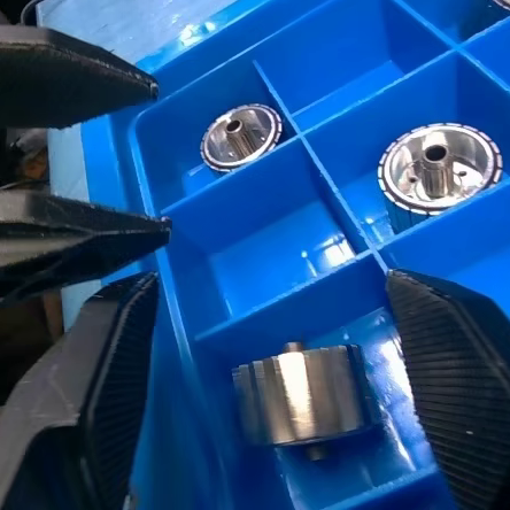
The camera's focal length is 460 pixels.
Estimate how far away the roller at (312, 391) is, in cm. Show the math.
Real size ≈ 3.3 cm
Edge pixels: (239, 404), (360, 383)
Size in the image = √((360 − 239)² + (404 − 383)²) = 123 px
Distance from the camera = focal length × real size ÷ size in the image = 460 × 3.3 ÷ 123 = 12.3 cm
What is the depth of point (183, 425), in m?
0.11
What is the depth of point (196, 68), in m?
0.18
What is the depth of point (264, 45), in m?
0.18
